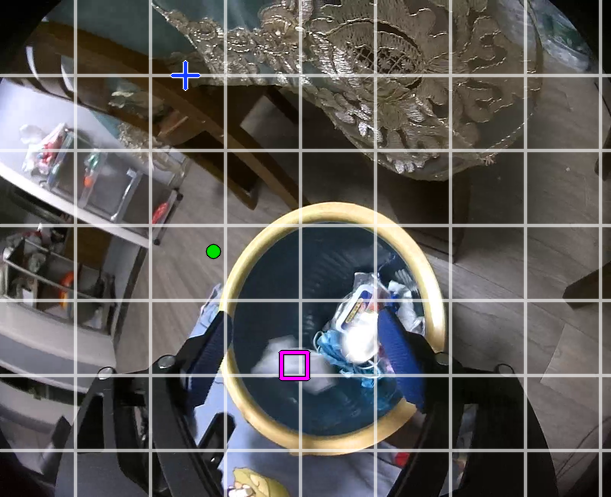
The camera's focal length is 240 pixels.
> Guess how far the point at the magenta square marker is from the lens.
About 337 mm.
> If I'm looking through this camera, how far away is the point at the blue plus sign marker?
I'd say 221 mm.
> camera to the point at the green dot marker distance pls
Looks like 825 mm.
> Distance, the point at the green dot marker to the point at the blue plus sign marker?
I'd say 673 mm.
